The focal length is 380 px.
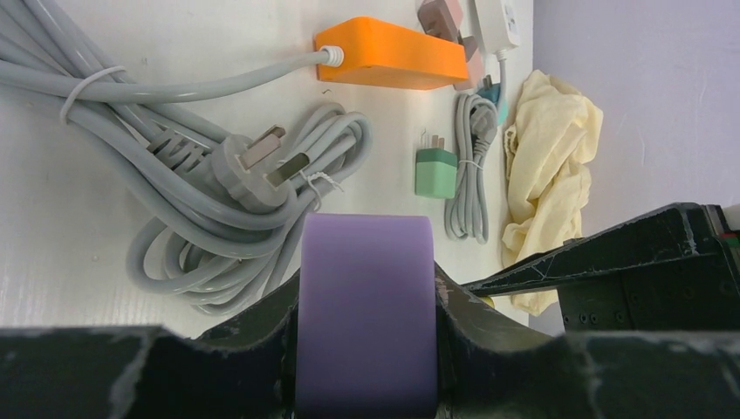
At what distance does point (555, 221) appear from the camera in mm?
524

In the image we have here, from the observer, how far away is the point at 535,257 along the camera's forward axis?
8.48 inches

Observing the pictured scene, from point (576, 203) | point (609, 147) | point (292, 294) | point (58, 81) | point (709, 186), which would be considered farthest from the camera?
point (609, 147)

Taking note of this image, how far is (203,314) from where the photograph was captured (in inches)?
7.99

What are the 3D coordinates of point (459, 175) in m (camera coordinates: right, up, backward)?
(0.094, 0.040, -0.423)

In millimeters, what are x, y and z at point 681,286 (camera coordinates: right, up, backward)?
(126, -31, -154)

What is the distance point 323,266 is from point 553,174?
511 millimetres

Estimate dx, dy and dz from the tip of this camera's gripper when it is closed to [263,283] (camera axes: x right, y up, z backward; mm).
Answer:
(-54, -17, -37)

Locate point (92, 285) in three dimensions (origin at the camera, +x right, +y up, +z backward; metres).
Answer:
(-0.125, -0.033, -0.164)

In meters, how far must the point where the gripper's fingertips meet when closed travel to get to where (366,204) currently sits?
0.165

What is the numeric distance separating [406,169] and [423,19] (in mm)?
155

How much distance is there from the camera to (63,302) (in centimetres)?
15.6

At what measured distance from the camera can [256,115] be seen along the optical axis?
0.230 metres

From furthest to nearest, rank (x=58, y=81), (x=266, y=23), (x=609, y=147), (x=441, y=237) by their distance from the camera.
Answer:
(x=609, y=147)
(x=441, y=237)
(x=266, y=23)
(x=58, y=81)

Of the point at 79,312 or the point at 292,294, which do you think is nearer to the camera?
the point at 292,294

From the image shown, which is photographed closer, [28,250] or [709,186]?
[28,250]

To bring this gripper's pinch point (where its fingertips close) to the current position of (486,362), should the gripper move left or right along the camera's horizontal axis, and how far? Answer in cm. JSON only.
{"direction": "right", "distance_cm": 1.7}

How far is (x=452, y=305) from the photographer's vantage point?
0.090 metres

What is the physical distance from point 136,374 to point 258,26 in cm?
24.3

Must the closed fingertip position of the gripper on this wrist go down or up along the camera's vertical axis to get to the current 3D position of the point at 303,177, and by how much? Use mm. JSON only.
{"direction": "up", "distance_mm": 37}

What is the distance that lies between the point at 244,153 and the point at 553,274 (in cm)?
14.9

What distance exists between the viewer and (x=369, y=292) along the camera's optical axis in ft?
0.286

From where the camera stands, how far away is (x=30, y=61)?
0.445 feet

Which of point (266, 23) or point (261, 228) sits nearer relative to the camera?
point (261, 228)

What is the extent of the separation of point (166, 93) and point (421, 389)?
14.2 centimetres

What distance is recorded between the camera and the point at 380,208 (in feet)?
1.072
